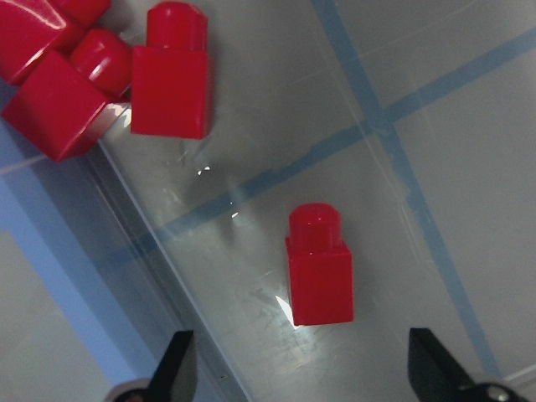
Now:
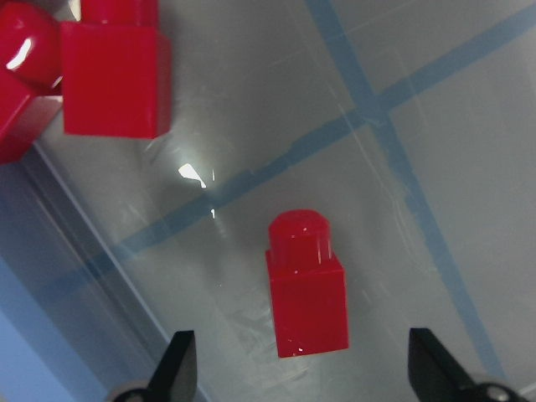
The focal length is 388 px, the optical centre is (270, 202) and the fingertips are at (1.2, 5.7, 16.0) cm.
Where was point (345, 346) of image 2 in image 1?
[350, 319]
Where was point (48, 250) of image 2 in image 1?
[105, 229]
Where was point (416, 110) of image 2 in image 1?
[418, 122]
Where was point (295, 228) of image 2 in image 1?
[311, 217]
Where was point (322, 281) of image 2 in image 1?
[333, 262]
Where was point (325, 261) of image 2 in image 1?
[336, 246]
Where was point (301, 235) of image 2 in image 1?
[317, 223]
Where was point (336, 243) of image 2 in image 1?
[345, 233]
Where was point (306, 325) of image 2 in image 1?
[318, 298]
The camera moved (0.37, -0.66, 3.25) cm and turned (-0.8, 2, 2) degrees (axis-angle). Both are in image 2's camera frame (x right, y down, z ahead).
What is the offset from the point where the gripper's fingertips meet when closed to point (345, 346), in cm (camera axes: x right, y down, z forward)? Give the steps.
In image 1: (350, 319)
Lens distortion: small
With the camera's turn undone = (350, 319) rotated by (0.8, -2, -2) degrees = (340, 310)
Shift in y = 310 - 346 = -36 px
Pixels from centre = 310 - 202 = 108 px
Depth = (focal length * move down - pixels from centre * move ahead) / shift = (388 * (-0.66) - 108 * 3.25) / (-36) = (-256.08 - 351) / (-36) = -607.08 / (-36) = 16.9 cm
Right of the camera = (x - centre x) * depth / focal length = (345 - 270) * 16.9 / 388 = 3.3 cm
Down from the camera = (y - centre y) * depth / focal length = (346 - 202) * 16.9 / 388 = 6.3 cm
Offset = (right, down, depth) - fingertips = (3.3, 6.3, 16.9) - (1.2, 5.7, 16.0) = (2.1, 0.6, 0.9) cm
Between the fingers? maybe
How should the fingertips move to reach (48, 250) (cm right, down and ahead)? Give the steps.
In image 1: (105, 229)
Lens distortion: small
With the camera's turn undone = (105, 229) rotated by (0.8, -2, -2) degrees = (90, 230)
Shift in x = 90 - 48 = 42 px
Pixels from centre = 90 - 270 = -180 px
Depth = (focal length * move right - pixels from centre * move ahead) / shift = (388 * 0.37 - (-180) * 3.25) / 42 = (143.56 - (-585)) / 42 = 728.56 / 42 = 17.3 cm
Right of the camera = (x - centre x) * depth / focal length = (48 - 270) * 17.3 / 388 = -9.9 cm
Down from the camera = (y - centre y) * depth / focal length = (250 - 202) * 17.3 / 388 = 2.1 cm
Offset = (right, down, depth) - fingertips = (-9.9, 2.1, 17.3) - (1.2, 5.7, 16.0) = (-11.1, -3.6, 1.3) cm
Between the fingers? no
